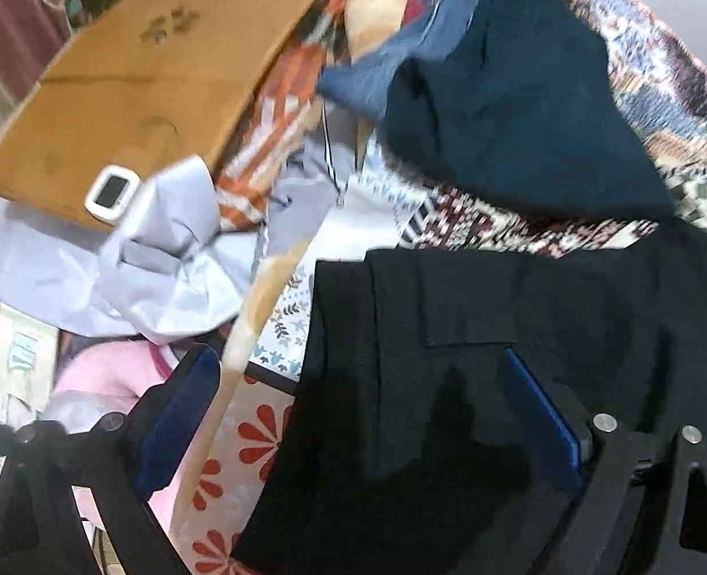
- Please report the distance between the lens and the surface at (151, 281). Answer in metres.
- approximately 0.208 metres
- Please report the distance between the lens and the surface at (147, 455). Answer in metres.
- approximately 0.062 metres
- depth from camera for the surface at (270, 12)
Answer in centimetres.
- approximately 31.1 centimetres
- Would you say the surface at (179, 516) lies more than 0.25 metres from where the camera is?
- no
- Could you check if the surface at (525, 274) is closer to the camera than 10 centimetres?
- no
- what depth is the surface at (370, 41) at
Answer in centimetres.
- approximately 28.1 centimetres
